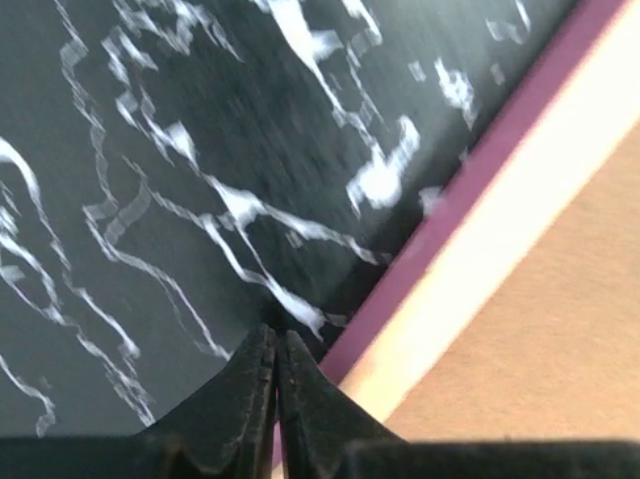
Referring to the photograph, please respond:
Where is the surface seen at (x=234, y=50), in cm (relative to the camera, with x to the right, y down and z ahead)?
(-1.9, -4.1, 12.5)

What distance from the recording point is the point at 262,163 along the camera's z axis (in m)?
0.135

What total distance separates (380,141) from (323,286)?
39 mm

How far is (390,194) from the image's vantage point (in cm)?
13.8

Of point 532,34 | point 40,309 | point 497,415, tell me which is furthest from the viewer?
point 497,415

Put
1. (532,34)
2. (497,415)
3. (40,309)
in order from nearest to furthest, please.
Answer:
(532,34) < (40,309) < (497,415)

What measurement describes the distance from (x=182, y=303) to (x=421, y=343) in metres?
0.065

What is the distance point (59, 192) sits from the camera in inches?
5.34

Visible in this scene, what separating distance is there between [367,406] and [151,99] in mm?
98

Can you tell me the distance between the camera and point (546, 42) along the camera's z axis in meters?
0.127

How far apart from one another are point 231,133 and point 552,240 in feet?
0.280

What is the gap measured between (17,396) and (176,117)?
96 mm

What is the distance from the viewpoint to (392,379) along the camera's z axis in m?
0.157

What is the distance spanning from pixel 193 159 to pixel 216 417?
6.9cm

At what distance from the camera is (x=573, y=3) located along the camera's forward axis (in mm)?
124

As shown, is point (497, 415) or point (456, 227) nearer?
point (456, 227)

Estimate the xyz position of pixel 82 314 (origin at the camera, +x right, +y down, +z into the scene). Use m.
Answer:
(-0.064, 0.020, 0.148)

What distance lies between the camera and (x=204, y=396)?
0.307 ft

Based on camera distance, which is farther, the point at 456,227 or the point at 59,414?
the point at 59,414

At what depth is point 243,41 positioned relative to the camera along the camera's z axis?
0.125 meters

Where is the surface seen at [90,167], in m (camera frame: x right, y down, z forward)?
(-0.055, -0.017, 0.134)

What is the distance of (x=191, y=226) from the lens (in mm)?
140

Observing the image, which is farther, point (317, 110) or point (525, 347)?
point (525, 347)
